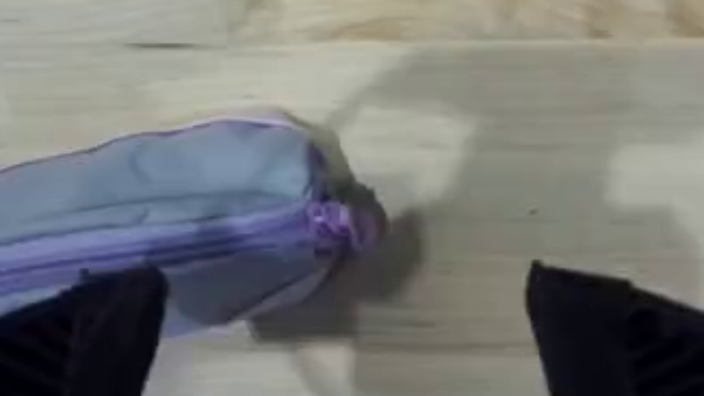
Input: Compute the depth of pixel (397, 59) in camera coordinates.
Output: 34.5 cm
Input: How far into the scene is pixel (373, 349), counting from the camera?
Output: 34.9 cm
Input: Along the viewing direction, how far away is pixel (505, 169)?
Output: 34.3 cm
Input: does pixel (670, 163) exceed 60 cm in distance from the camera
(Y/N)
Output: N
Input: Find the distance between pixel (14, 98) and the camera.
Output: 35.8 cm
